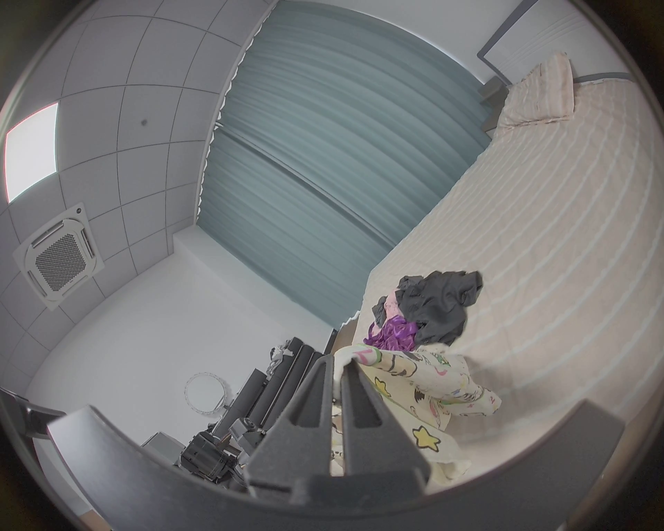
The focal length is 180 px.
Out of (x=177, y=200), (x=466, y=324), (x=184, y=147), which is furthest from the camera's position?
(x=177, y=200)

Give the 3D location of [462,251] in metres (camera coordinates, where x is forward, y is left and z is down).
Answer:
(0.636, -0.537, -0.059)

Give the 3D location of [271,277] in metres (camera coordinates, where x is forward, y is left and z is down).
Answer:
(2.524, 0.860, 0.167)

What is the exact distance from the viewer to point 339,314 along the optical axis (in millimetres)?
2507

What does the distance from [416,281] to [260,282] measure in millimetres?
2266

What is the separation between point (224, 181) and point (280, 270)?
1.40 metres

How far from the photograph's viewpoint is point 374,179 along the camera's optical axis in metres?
1.50

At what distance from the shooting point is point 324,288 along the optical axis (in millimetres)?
2333

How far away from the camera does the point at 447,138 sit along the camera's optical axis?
1124 mm

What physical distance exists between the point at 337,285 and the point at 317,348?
3.068 ft

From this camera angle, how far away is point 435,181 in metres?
1.33

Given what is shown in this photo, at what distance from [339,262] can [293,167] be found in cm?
114.8

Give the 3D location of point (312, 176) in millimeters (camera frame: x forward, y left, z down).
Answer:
(1643, 182, -872)

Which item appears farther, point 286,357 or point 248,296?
point 248,296

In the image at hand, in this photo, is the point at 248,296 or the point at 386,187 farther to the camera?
the point at 248,296

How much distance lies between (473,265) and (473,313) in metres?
0.20

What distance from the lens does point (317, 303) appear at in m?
2.51

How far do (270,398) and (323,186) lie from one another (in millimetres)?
2289

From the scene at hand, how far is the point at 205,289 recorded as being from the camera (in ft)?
7.68

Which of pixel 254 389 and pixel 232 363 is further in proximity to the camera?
pixel 232 363

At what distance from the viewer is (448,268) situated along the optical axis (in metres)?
0.66

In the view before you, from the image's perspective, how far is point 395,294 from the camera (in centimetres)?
74.6

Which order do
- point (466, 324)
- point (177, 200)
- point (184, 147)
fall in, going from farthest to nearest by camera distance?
point (177, 200) → point (184, 147) → point (466, 324)
